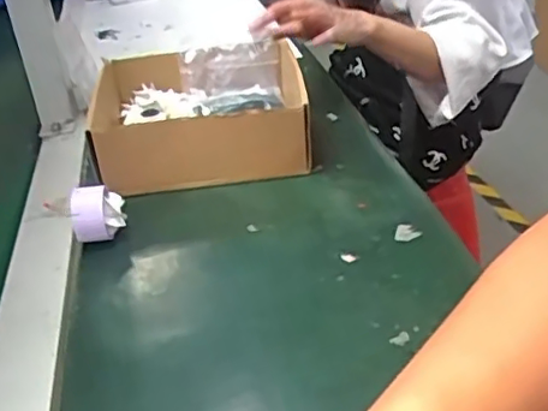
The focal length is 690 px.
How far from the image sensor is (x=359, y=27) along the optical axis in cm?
81.1

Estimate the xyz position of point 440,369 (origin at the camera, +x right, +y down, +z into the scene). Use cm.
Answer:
(8.3, 8.2, 34.8)

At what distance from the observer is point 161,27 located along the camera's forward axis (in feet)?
3.455

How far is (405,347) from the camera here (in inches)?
17.48

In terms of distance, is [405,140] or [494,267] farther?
[405,140]

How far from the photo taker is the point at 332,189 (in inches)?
24.29

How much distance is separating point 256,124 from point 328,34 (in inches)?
7.51

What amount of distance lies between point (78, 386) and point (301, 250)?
0.648 feet

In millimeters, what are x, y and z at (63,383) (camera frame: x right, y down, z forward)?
(-134, 113, 430)

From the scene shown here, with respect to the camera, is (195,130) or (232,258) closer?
(232,258)

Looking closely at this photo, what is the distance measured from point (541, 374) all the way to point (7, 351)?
329 millimetres

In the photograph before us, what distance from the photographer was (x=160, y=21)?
3.518 feet

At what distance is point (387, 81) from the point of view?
1096 millimetres

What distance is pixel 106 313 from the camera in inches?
19.55

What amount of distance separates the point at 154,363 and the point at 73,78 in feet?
1.449

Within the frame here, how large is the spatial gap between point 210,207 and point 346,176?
127mm

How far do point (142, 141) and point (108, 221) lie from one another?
0.280 ft

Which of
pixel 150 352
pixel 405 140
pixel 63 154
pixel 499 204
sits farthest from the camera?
pixel 499 204

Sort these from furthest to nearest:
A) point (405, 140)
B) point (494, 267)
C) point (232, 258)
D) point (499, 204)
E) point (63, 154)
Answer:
point (499, 204), point (405, 140), point (63, 154), point (232, 258), point (494, 267)

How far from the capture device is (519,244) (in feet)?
1.365

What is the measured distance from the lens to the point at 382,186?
1.983 feet

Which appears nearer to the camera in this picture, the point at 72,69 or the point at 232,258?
the point at 232,258

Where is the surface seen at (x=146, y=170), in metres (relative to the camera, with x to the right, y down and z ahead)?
(-0.116, -0.032, 0.616)
